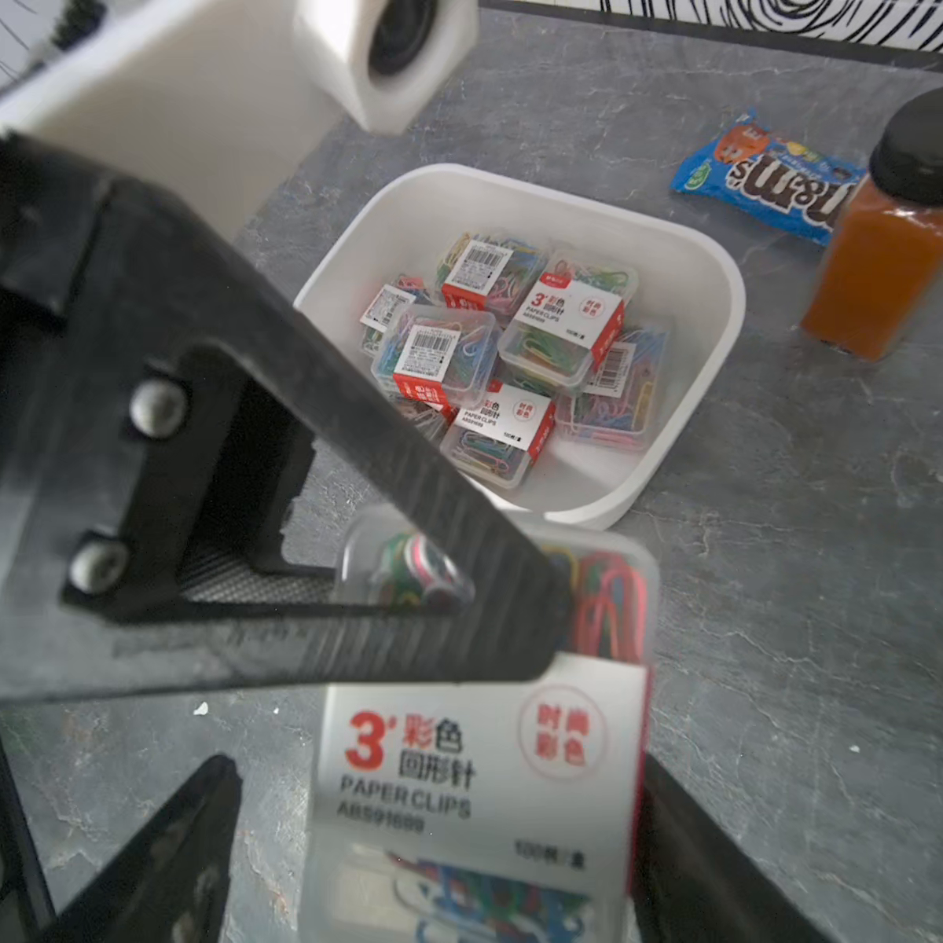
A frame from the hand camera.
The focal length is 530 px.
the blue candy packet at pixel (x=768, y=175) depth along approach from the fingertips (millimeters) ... 285
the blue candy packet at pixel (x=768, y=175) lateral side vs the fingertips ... right
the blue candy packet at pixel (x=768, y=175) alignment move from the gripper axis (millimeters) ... 195 to the right, 94 up
